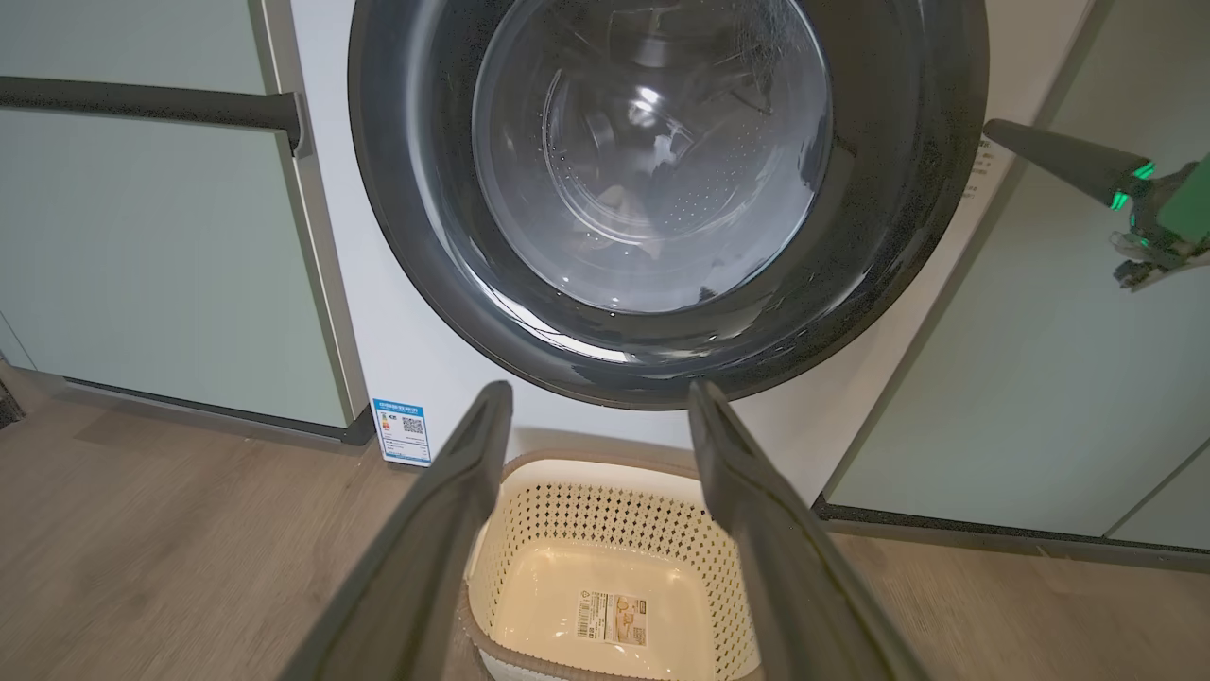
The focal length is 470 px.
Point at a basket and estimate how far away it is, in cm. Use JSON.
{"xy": [567, 510], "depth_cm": 58.2}
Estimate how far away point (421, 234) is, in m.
0.43
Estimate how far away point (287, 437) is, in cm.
70.5
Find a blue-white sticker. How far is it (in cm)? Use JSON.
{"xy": [405, 431], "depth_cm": 61.2}
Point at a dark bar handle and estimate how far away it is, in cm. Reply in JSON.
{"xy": [142, 100], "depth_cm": 40.9}
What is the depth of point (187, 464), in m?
0.64
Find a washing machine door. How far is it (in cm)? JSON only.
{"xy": [898, 236], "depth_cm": 37.1}
